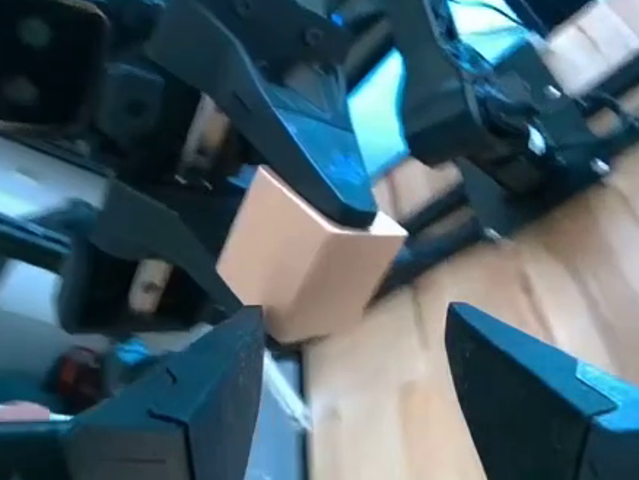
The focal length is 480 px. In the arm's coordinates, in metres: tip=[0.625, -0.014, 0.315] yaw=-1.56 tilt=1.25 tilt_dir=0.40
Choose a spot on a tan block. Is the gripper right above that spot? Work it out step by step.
Tan block: at (307, 277)
Spot straight below the gripper: (359, 322)
Offset right in the image: about 0.000 m
Offset up in the image: about 0.005 m
Image right, in the arm's axes = (cos(yaw), sin(yaw)) = (cos(-1.56), sin(-1.56)) = (0.011, -1.000)
Image up, in the arm's axes = (-sin(yaw), cos(yaw)) = (1.000, 0.011)
Move = offset right * image right + offset up * image up = 0.000 * (0.011, -1.000) + 0.005 * (1.000, 0.011) = (0.005, 0.000) m
Goal = tip + move = (0.625, -0.014) + (0.005, 0.000) = (0.630, -0.014) m
Length of the move = sqrt(0.005^2 + 0.000^2) = 0.005 m
Lined up (within 0.02 m)? 0.005 < 0.02, so yes
